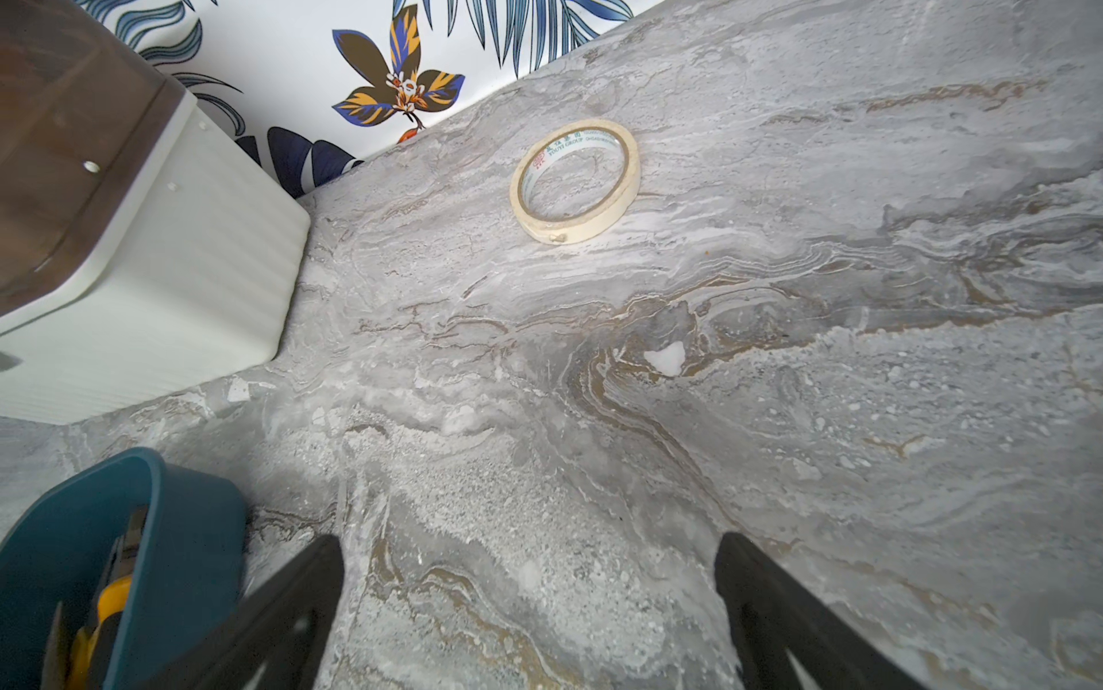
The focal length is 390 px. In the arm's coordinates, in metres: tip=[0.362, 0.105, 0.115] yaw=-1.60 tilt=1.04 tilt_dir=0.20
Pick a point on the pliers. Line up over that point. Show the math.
Pliers: pixel (111, 602)
Going straight down, the gripper lands at: (616, 569)
Gap right in the picture ≈ -0.309 m
Gap up in the picture ≈ -0.019 m
Picture right, in the arm's axes = (cos(yaw), sin(yaw)) = (cos(-1.60), sin(-1.60)) = (-0.029, -1.000)
Picture up, in the arm's axes = (-sin(yaw), cos(yaw)) = (1.000, -0.029)
Move = gap right * picture right + gap up * picture up = -0.309 * (-0.029, -1.000) + (-0.019) * (1.000, -0.029) = (-0.010, 0.310) m
Goal = tip + move = (0.362, 0.105) + (-0.010, 0.310) = (0.352, 0.415) m
Distance to move = sqrt((-0.010)^2 + 0.310^2) = 0.310 m
Lined up before the move (within 0.02 m)? 0.310 >= 0.02, so no
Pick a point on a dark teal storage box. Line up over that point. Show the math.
Dark teal storage box: pixel (185, 531)
Going straight down, the gripper lands at: (616, 569)
Gap right in the picture ≈ -0.242 m
Gap up in the picture ≈ 0.017 m
Picture right, in the arm's axes = (cos(yaw), sin(yaw)) = (cos(-1.60), sin(-1.60)) = (-0.029, -1.000)
Picture up, in the arm's axes = (-sin(yaw), cos(yaw)) = (1.000, -0.029)
Move = gap right * picture right + gap up * picture up = -0.242 * (-0.029, -1.000) + 0.017 * (1.000, -0.029) = (0.024, 0.242) m
Goal = tip + move = (0.362, 0.105) + (0.024, 0.242) = (0.386, 0.347) m
Distance to move = sqrt(0.024^2 + 0.242^2) = 0.243 m
Lined up before the move (within 0.02 m)? 0.243 >= 0.02, so no
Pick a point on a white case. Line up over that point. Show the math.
White case: pixel (162, 269)
Going straight down, the gripper lands at: (616, 569)
Gap right in the picture ≈ -0.273 m
Gap up in the picture ≈ 0.163 m
Picture right, in the arm's axes = (cos(yaw), sin(yaw)) = (cos(-1.60), sin(-1.60)) = (-0.029, -1.000)
Picture up, in the arm's axes = (-sin(yaw), cos(yaw)) = (1.000, -0.029)
Move = gap right * picture right + gap up * picture up = -0.273 * (-0.029, -1.000) + 0.163 * (1.000, -0.029) = (0.171, 0.268) m
Goal = tip + move = (0.362, 0.105) + (0.171, 0.268) = (0.533, 0.373) m
Distance to move = sqrt(0.171^2 + 0.268^2) = 0.318 m
Lined up before the move (within 0.02 m)? 0.318 >= 0.02, so no
